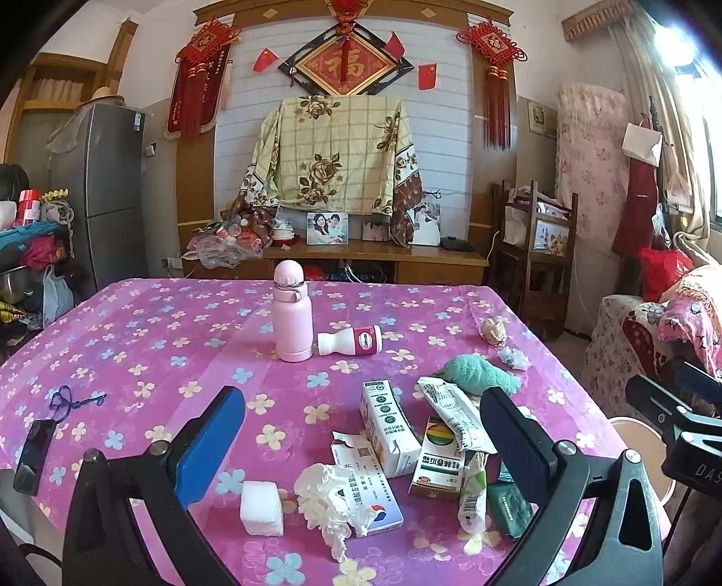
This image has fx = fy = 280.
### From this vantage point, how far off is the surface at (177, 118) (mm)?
1319

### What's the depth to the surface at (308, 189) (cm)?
155.1

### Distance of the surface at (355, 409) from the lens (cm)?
36.5

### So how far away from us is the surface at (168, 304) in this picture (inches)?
26.0

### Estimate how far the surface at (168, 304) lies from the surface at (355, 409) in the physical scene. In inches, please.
25.2

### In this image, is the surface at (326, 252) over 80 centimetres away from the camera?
yes

